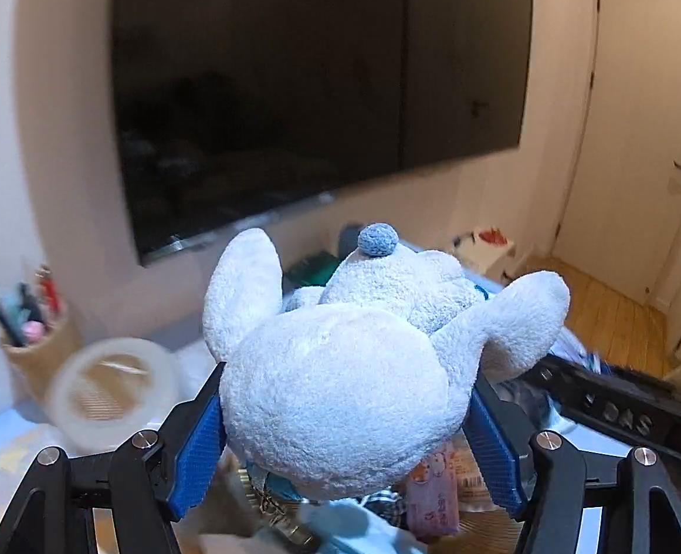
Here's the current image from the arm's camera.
the spot at (x=518, y=326) distance from viewpoint (cm): 10.5
the spot at (x=371, y=124) distance from viewpoint (cm): 42.1
the spot at (x=230, y=105) distance from viewpoint (cm): 28.3
